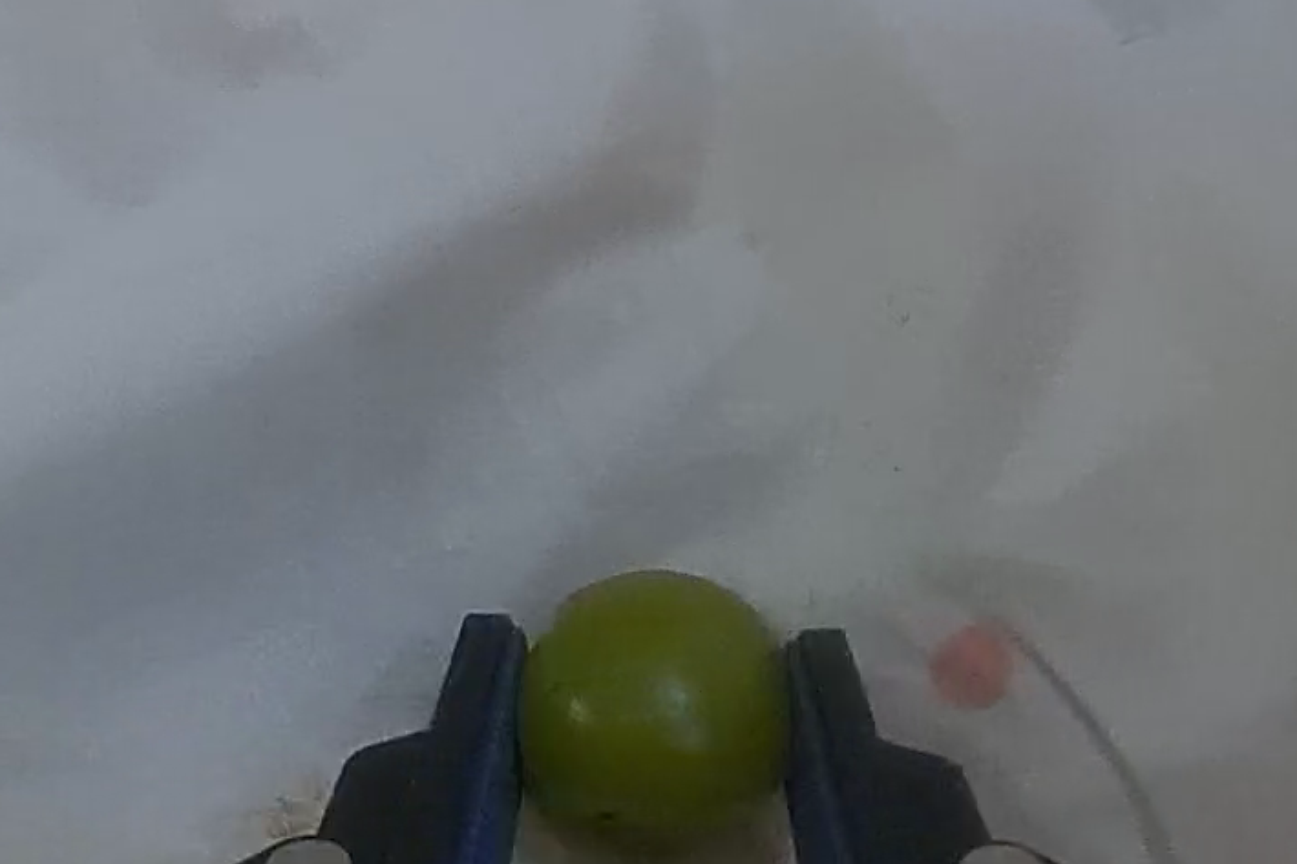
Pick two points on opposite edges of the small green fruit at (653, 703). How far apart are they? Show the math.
Real span ≈ 3.0 cm
Edges: (653, 570), (653, 848)
Span in pixels = 848 - 570 = 278 px
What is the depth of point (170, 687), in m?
0.115
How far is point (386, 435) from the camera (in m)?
0.131
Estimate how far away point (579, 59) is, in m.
0.150
